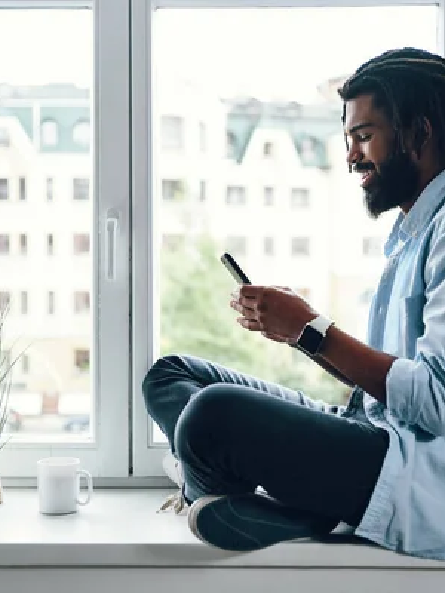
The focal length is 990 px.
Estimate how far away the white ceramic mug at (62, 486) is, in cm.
181.5
